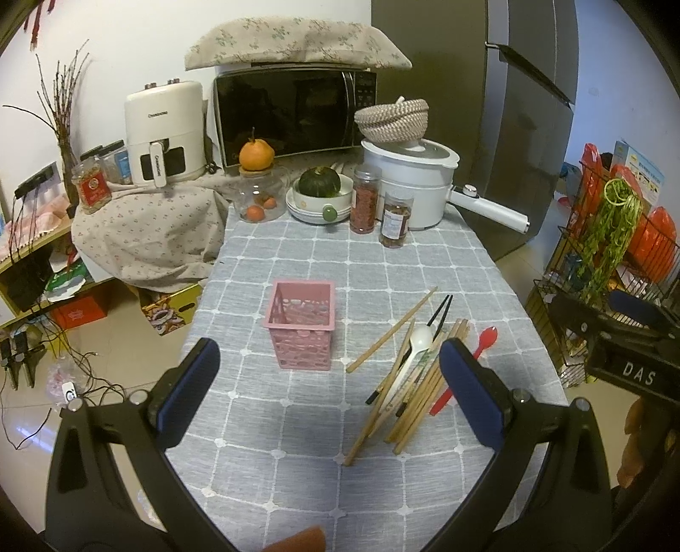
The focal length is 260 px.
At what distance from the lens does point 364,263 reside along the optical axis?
0.50m

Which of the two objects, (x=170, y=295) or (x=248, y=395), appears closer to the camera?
(x=248, y=395)

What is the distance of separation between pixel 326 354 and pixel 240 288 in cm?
21.6

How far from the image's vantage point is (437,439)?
24.4cm

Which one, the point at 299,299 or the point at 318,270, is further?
the point at 318,270

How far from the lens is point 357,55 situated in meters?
0.51

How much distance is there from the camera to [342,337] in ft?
1.22

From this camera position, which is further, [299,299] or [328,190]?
[328,190]

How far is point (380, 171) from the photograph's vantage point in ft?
1.64

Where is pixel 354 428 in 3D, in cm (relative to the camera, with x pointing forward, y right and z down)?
(26.5, 3.0, 18.9)

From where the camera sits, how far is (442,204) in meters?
0.56

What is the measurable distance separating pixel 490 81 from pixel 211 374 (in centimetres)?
78.4

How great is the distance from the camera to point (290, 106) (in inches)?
22.15

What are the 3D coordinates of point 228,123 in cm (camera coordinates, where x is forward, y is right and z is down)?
(52.3, -23.8, -34.4)

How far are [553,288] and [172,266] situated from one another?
1.07 m

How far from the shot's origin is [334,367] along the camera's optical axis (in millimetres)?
332

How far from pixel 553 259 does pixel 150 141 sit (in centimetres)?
153.7

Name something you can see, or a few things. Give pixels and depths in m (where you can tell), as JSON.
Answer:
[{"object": "grey checked tablecloth", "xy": [298, 429], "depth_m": 0.264}, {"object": "green squash", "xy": [320, 191], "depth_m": 0.567}, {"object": "white spoon", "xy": [413, 351], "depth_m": 0.341}, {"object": "white pot", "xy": [410, 187], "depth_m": 0.504}, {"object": "glass jar", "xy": [257, 197]}, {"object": "pink perforated holder", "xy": [303, 325]}]
